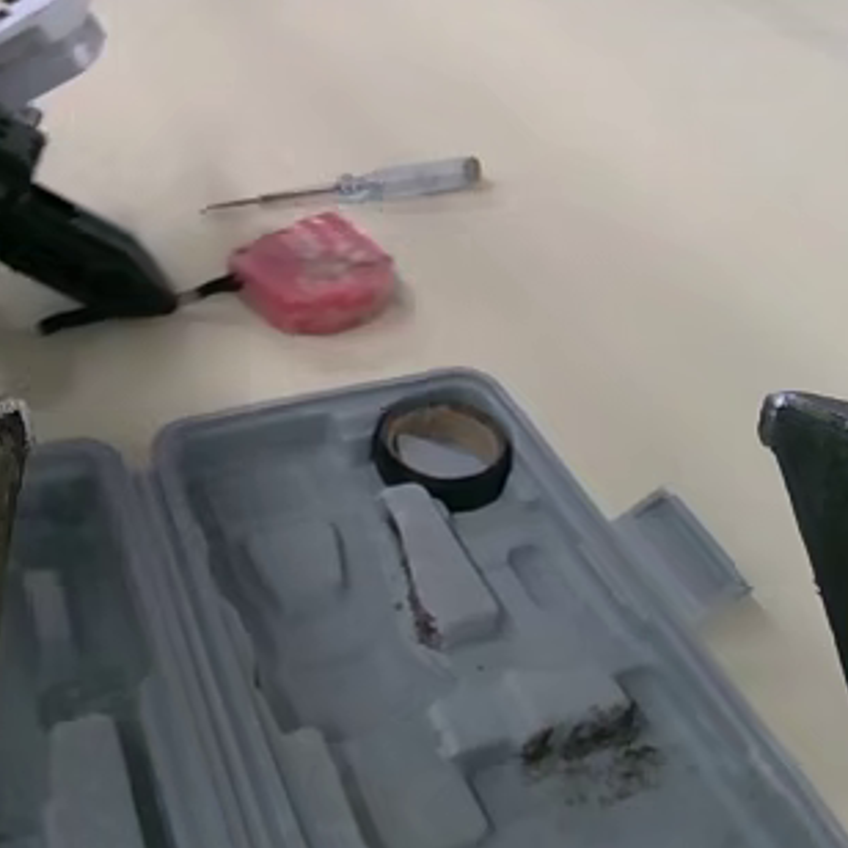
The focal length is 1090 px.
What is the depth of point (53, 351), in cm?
40.4
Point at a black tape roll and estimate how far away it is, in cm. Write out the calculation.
Position in the image: (450, 422)
Opposite edges: (377, 423), (507, 476)
Size in pixels = √((507 - 377)² + (476 - 423)²) = 140 px
Actual size ≈ 4.4 cm
Distance = focal length · actual size / size in pixels = 1090 · 4.4 / 140 = 34.3 cm
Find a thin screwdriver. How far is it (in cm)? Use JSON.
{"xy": [444, 174], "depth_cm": 49.5}
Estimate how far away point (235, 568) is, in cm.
30.7
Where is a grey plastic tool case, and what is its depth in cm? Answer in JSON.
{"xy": [260, 805], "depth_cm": 24.1}
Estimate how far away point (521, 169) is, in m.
0.523
